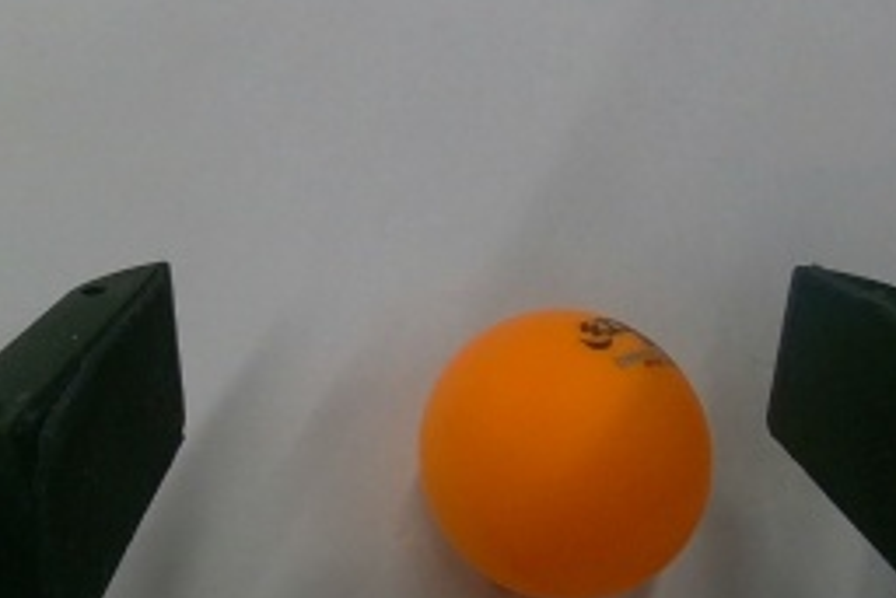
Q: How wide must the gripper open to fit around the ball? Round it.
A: 4 cm
